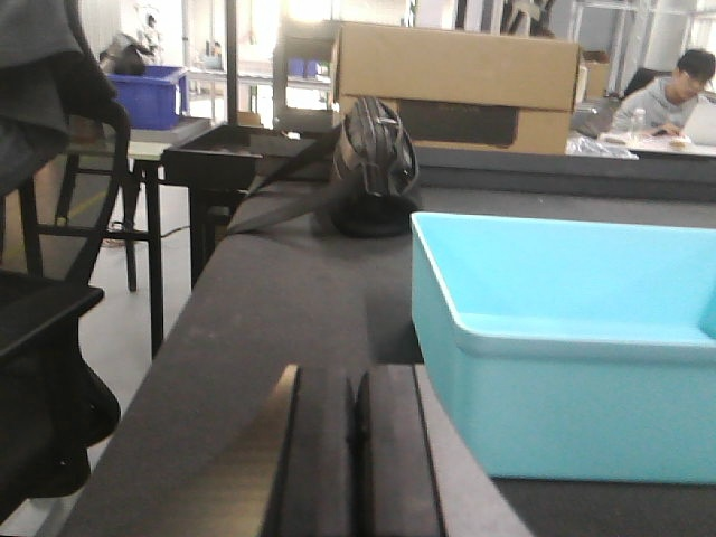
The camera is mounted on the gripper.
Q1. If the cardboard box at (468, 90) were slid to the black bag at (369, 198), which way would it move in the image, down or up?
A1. down

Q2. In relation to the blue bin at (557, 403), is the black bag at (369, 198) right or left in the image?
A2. left

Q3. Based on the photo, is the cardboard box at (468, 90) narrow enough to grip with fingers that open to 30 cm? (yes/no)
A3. yes

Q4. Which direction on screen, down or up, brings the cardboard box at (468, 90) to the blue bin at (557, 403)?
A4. down

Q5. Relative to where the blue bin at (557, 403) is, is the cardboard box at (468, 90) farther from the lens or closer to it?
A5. farther

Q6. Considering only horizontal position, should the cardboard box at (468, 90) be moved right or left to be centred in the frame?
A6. left

